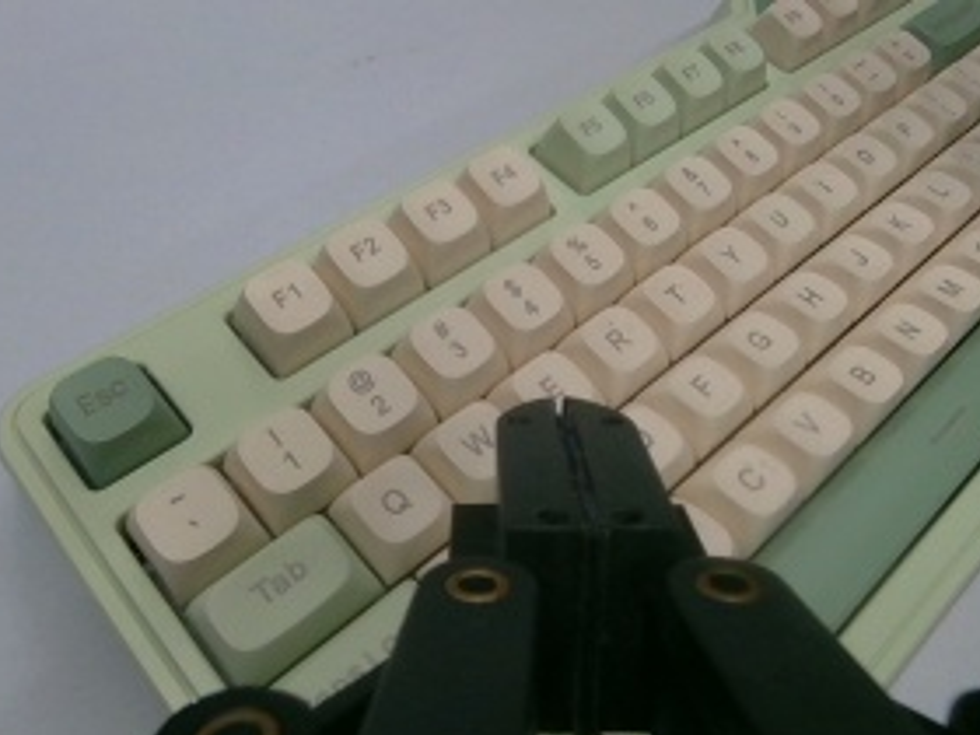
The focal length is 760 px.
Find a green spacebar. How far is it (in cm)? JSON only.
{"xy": [859, 523], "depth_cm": 13.8}
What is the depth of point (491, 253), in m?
0.169
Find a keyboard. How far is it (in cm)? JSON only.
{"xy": [782, 253], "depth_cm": 17.4}
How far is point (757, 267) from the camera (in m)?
0.169
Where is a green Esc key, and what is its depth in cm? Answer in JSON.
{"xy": [117, 421], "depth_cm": 13.0}
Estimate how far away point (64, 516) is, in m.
0.131
